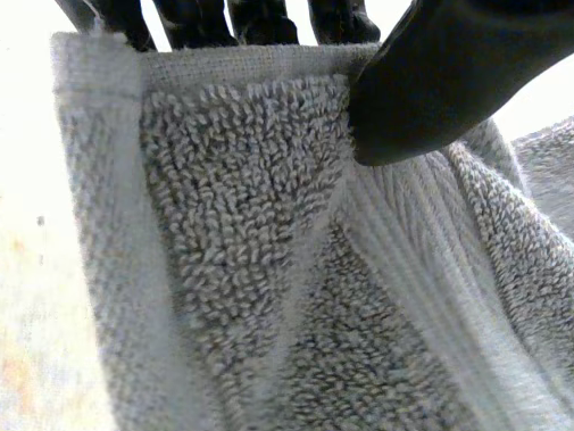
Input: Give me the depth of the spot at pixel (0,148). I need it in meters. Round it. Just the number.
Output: 0.56
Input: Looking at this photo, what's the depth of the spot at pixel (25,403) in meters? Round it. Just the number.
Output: 0.45
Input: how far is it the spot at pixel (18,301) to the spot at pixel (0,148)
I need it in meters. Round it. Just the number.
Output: 0.20
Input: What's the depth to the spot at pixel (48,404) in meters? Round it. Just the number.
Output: 0.46
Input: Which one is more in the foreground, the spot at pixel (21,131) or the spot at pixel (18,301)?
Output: spot at pixel (18,301)
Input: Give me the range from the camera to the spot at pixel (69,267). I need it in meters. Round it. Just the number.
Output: 0.52
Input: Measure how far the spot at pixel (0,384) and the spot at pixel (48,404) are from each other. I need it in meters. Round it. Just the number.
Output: 0.05
